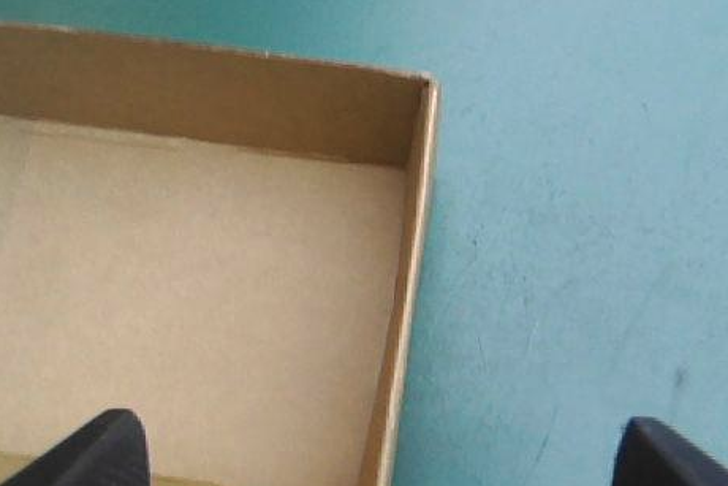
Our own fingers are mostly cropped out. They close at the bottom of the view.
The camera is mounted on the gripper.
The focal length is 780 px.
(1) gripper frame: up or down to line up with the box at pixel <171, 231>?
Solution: down
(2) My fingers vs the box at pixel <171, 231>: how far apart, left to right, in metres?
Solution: left 0.105 m
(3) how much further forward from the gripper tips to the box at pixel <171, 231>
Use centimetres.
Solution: 28.0 cm
